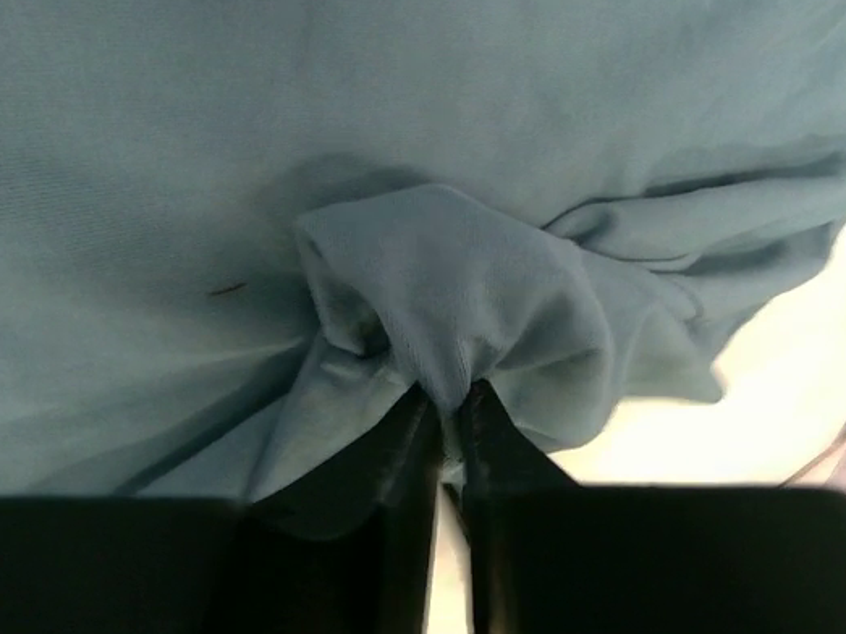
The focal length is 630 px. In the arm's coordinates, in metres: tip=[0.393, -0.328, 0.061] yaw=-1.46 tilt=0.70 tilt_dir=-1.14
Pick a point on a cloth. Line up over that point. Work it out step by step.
Cloth: pixel (296, 170)
Spot straight below the gripper: (404, 346)
Gap right in the image: about -0.017 m
Gap up in the image: about 0.049 m
Image right, in the arm's axes = (cos(yaw), sin(yaw)) = (cos(-1.46), sin(-1.46)) = (0.111, -0.994)
Image up, in the arm's axes = (-sin(yaw), cos(yaw)) = (0.994, 0.111)
Move = gap right * image right + gap up * image up = -0.017 * (0.111, -0.994) + 0.049 * (0.994, 0.111) = (0.047, 0.022) m
New position = tip + move = (0.393, -0.328) + (0.047, 0.022) = (0.440, -0.306) m
Length of the move = sqrt(0.047^2 + 0.022^2) = 0.052 m
Already lined up (within 0.02 m)? 0.052 >= 0.02, so no
